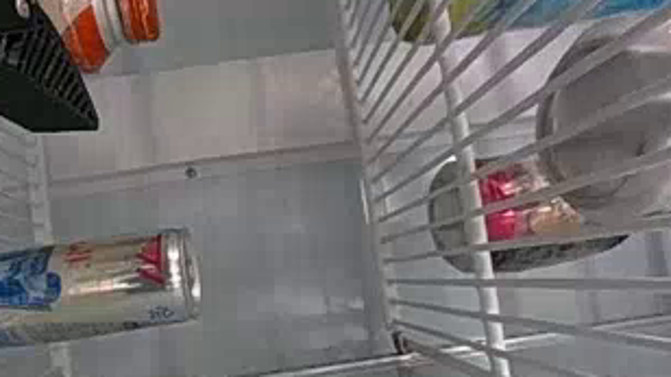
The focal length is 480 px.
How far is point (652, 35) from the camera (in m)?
0.128
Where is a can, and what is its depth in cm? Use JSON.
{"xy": [68, 290], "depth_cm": 23.9}
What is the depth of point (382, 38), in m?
0.326
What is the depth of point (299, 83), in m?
0.412
